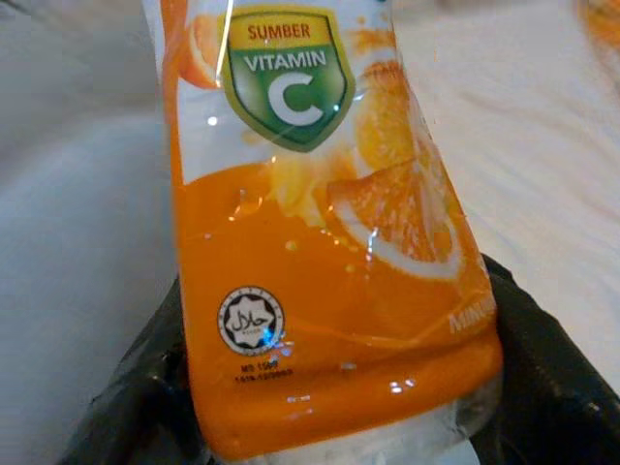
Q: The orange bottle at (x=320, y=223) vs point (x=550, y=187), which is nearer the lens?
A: The orange bottle at (x=320, y=223).
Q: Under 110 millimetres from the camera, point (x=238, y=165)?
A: Yes.
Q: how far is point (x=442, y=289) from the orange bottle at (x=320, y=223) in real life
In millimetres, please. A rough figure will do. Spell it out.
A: Twenty-two millimetres.
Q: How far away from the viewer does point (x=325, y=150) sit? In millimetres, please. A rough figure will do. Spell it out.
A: Sixty-two millimetres.
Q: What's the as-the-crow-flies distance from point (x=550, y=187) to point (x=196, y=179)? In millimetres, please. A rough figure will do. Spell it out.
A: Three hundred eighty-six millimetres.
